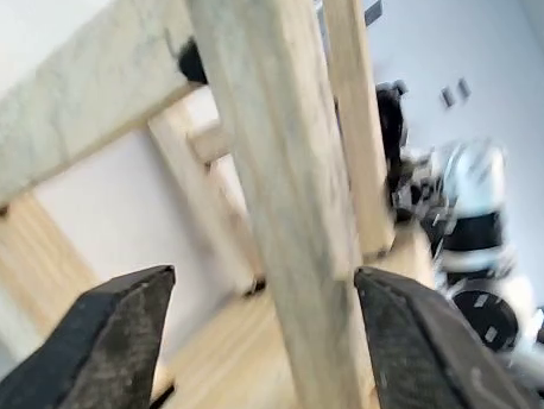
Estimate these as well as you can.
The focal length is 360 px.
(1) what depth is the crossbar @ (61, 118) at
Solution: 4.6 inches
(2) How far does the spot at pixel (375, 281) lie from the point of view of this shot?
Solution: 3.1 inches
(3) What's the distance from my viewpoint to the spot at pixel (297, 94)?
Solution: 3.3 inches
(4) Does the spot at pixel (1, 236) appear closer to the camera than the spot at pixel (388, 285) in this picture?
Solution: nope
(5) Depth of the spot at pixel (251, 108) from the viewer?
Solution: 3.4 inches
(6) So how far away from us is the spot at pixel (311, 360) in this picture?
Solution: 3.8 inches
